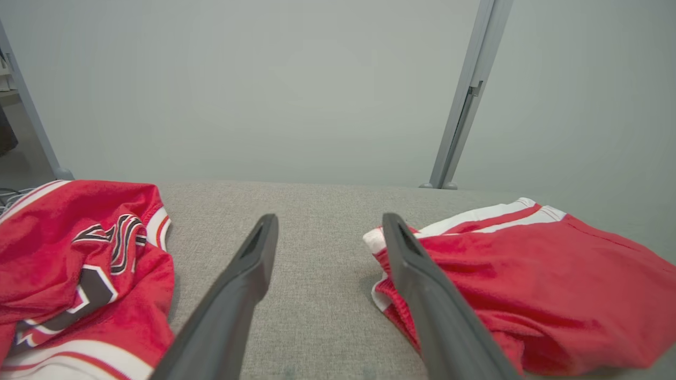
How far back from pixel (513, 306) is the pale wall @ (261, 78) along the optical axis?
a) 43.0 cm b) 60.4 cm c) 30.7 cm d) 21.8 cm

a) 43.0 cm

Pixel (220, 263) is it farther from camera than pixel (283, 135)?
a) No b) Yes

a) No

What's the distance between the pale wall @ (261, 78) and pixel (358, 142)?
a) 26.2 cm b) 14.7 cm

a) 26.2 cm

